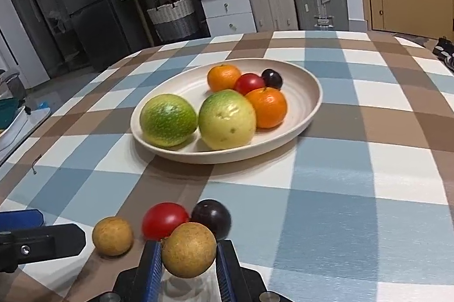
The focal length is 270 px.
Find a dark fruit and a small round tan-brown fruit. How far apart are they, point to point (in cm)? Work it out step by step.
Dark fruit: at (210, 213), depth ≈ 16.3 cm
Small round tan-brown fruit: at (188, 254), depth ≈ 11.5 cm
Gap in the image plane ≈ 1.9 cm
Depth gap = 16.3 - 11.5 = 4.8 cm
Distance = sqrt(gap in the image plane^2 + depth gap^2) = sqrt(1.9^2 + 4.8^2) = 5.2 cm
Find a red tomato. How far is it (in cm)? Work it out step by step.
Position in the image: (164, 217)
Edge pixels: (143, 234), (181, 206)
Span in the image = sqrt((181 - 143)^2 + (234 - 206)^2) = 47 px
Real span ≈ 3.1 cm
Depth = focal length * real span / span in the image = 270 * 3.1 / 47 = 17.8 cm
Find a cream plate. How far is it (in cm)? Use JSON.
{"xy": [302, 90], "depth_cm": 25.7}
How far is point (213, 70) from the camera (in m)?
0.29
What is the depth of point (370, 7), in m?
1.39
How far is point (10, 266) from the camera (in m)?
0.10
